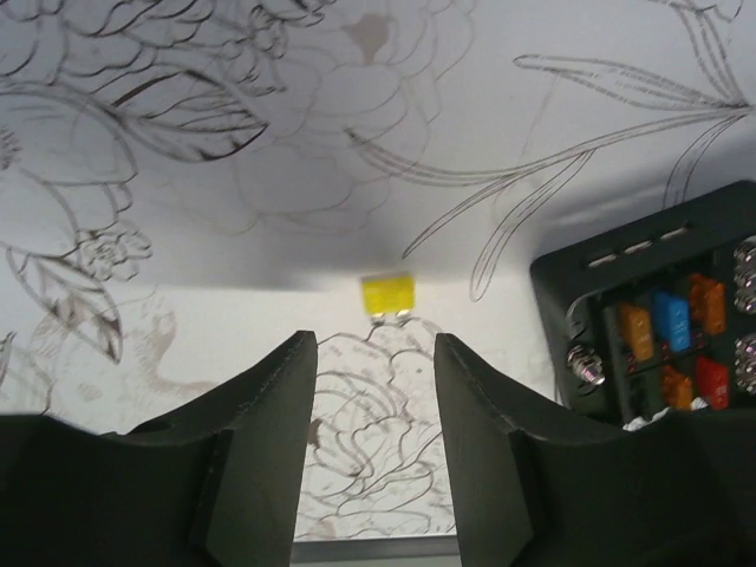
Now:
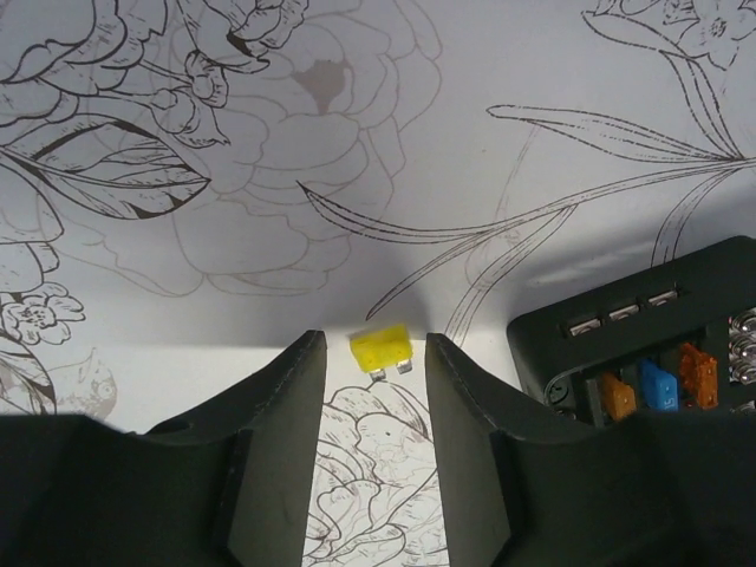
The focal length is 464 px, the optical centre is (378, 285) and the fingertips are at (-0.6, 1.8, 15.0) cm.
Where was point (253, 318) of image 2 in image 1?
[299, 258]
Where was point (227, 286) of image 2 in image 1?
[278, 225]
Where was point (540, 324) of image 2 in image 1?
[561, 260]
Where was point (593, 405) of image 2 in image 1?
[610, 333]
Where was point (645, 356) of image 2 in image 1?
[658, 286]
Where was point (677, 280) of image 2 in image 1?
[687, 219]
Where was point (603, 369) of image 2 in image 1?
[619, 298]
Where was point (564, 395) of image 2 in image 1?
[583, 328]
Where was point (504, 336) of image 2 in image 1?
[528, 275]
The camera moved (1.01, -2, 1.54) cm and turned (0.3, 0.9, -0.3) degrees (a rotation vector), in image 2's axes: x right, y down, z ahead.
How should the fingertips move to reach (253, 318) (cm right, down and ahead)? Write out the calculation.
In image 1: (299, 258)
Lens distortion: small
Corrected for the turn = (299, 258) rotated by (-0.3, -0.9, 0.3) degrees = (292, 260)
Disparity in y = 260 - 318 = -58 px
Pixels from centre = 260 - 285 = -25 px
Depth = (focal length × move down - pixels from centre × move ahead) / disparity = (464 × (-2) - (-25) × 1.54) / (-58) = (-928 - (-38.5)) / (-58) = -889.5 / (-58) = 15.3 cm
Right of the camera = (x - centre x) × depth / focal length = (253 - 378) × 15.3 / 464 = -4.1 cm
Down from the camera = (y - centre y) × depth / focal length = (318 - 285) × 15.3 / 464 = 1.1 cm
Offset = (right, down, depth) - fingertips = (-4.1, 1.1, 15.3) - (-0.6, 1.8, 15.0) = (-3.5, -0.7, 0.3) cm
If I closed now, would that point be between the fingertips? maybe
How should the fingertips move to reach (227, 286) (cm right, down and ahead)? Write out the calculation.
In image 1: (278, 225)
Lens distortion: small
Corrected for the turn = (278, 225) rotated by (-0.3, -0.9, 0.3) degrees = (271, 227)
Disparity in y = 227 - 286 = -59 px
Pixels from centre = 227 - 285 = -58 px
Depth = (focal length × move down - pixels from centre × move ahead) / disparity = (464 × (-2) - (-58) × 1.54) / (-59) = (-928 - (-89.32)) / (-59) = -838.68 / (-59) = 14.2 cm
Right of the camera = (x - centre x) × depth / focal length = (227 - 378) × 14.2 / 464 = -4.6 cm
Down from the camera = (y - centre y) × depth / focal length = (286 - 285) × 14.2 / 464 = 0.0 cm
Offset = (right, down, depth) - fingertips = (-4.6, 0.0, 14.2) - (-0.6, 1.8, 15.0) = (-4.0, -1.8, -0.8) cm
If I closed now, would that point be between the fingertips? maybe
